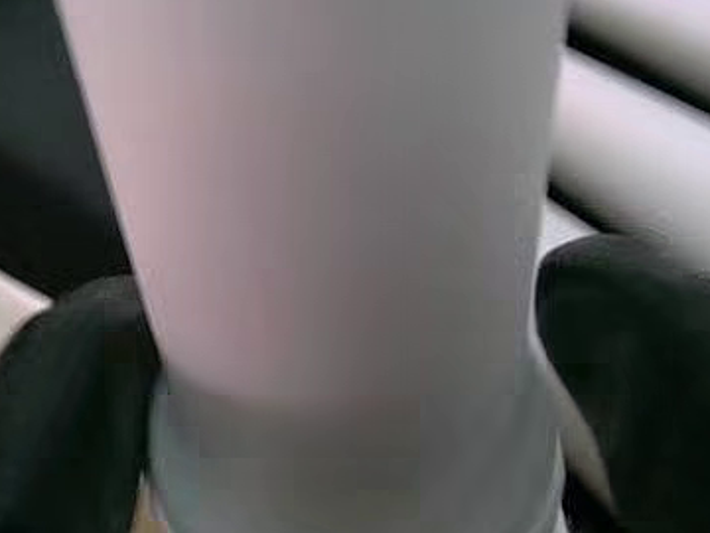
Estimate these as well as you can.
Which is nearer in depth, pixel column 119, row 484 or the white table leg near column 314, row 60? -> the white table leg near column 314, row 60
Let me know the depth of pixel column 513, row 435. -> 7.9 cm
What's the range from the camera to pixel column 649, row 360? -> 7.3 cm
